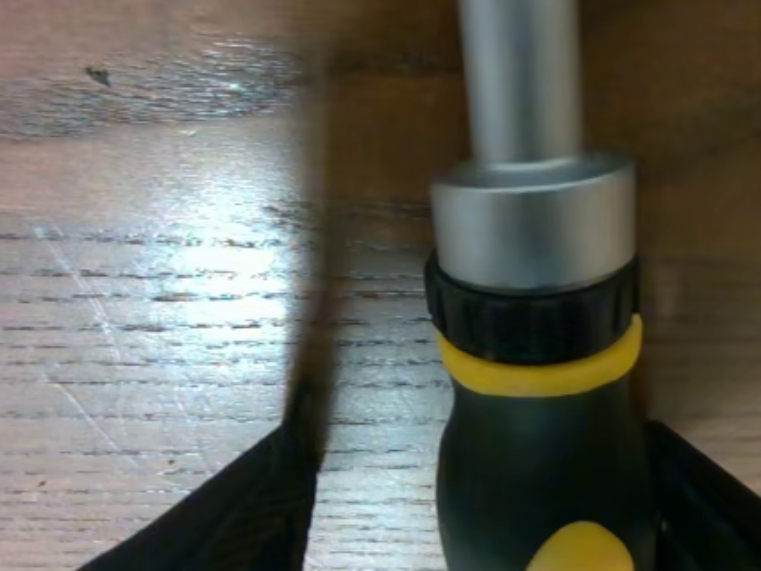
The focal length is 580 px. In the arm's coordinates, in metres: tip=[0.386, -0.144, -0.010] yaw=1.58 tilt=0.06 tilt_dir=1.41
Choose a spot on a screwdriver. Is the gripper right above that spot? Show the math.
Screwdriver: pixel (547, 511)
Going straight down, the gripper lands at: (466, 454)
Error right in the picture ≈ 0.008 m
Error up in the picture ≈ 0.018 m (as if seen from straight overhead; perspective puts the point's pixel below the landing spot)
Picture right, in the arm's axes = (cos(yaw), sin(yaw)) = (cos(1.58), sin(1.58)) = (-0.009, 1.000)
Picture up, in the arm's axes = (-sin(yaw), cos(yaw)) = (-1.000, -0.009)
Move = error right · picture right + error up · picture up = 0.008 · (-0.009, 1.000) + 0.018 · (-1.000, -0.009) = (-0.018, 0.008) m
Target = tip + move = (0.386, -0.144) + (-0.018, 0.008) = (0.368, -0.136) m
Distance to move = √((-0.018)² + 0.008²) = 0.01970 m
Lined up (within 0.02 m)? 0.01970 < 0.02, so yes
